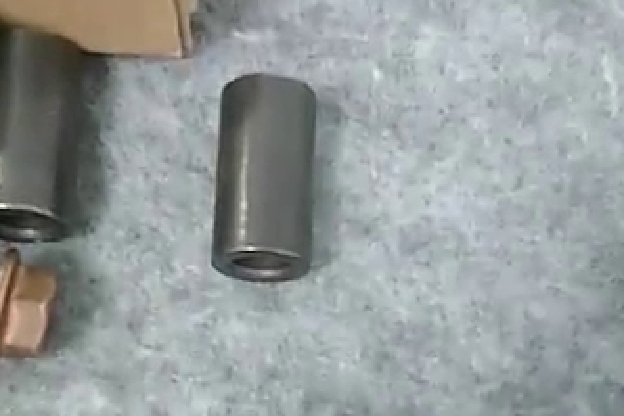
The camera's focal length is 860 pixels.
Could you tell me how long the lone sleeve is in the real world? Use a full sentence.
Physically, the lone sleeve is about 3.8 cm in length.

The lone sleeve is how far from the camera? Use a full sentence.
The depth of the lone sleeve is 15.6 cm.

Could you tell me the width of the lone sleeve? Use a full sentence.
The lone sleeve measures 1.8 cm across.

